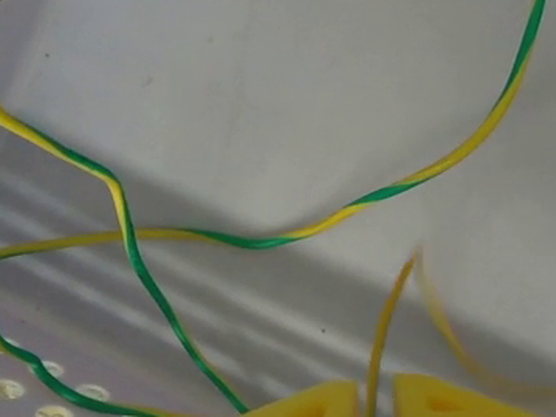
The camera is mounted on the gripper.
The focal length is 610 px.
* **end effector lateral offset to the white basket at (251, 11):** left: 3.6 centimeters
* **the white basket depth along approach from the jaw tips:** 11.5 centimeters
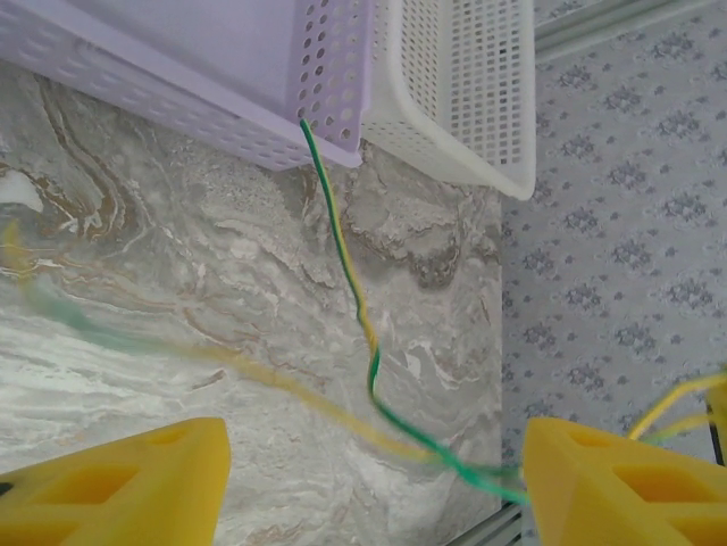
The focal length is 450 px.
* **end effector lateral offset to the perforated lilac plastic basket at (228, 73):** left: 10.3 centimeters
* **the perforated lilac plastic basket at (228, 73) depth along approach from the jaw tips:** 27.2 centimeters
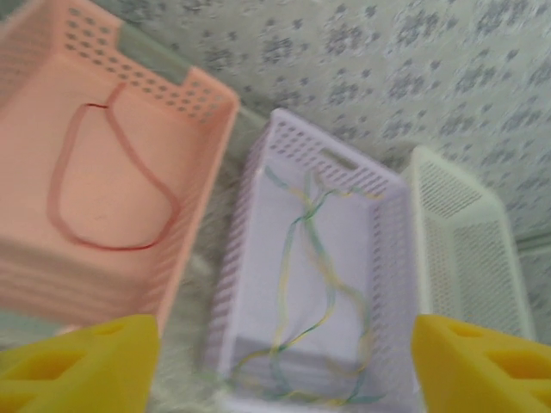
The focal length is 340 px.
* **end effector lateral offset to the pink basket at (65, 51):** left: 24.4 centimeters
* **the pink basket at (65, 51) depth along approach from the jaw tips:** 34.0 centimeters
